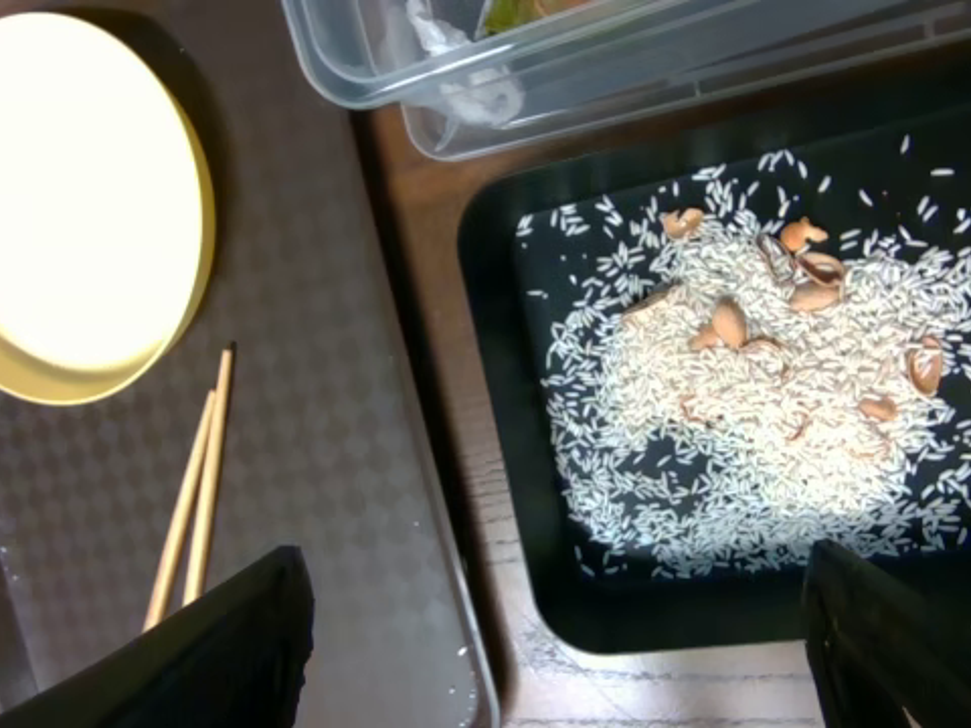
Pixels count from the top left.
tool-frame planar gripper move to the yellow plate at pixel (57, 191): Left by 0.250 metres, up by 0.012 metres
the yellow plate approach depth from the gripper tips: 0.264 metres
